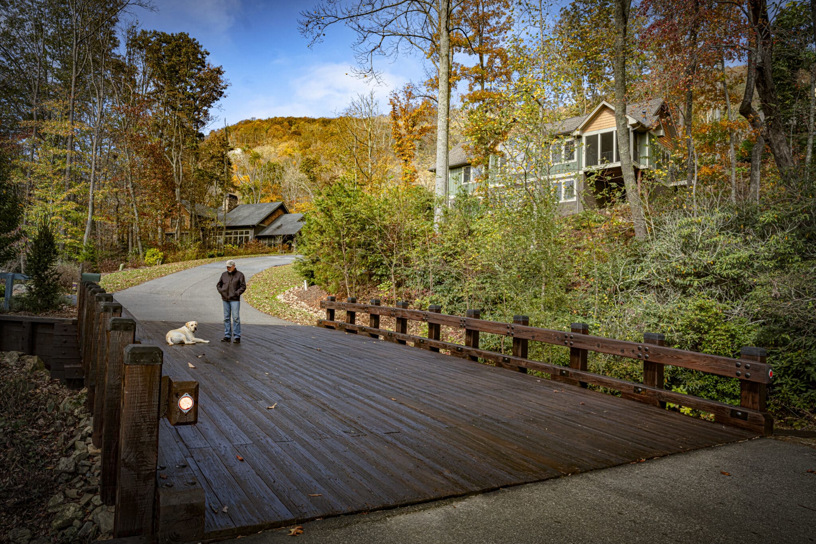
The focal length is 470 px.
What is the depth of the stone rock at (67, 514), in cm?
336.7
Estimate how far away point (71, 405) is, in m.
6.676
